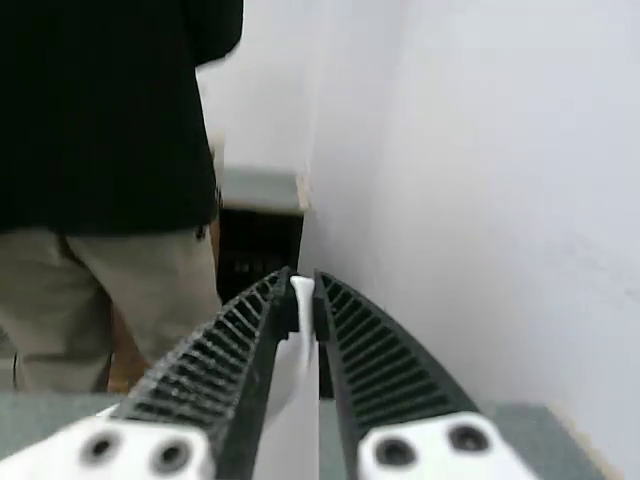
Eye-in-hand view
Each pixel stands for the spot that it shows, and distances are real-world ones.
| Euclidean distance the spot at x=512, y=128 to the spot at x=176, y=293 | 666 mm |
| nearer of the spot at x=512, y=128 and the spot at x=322, y=215 | the spot at x=512, y=128 |
| less depth (the spot at x=601, y=55 vs the spot at x=341, y=96) | the spot at x=601, y=55 |
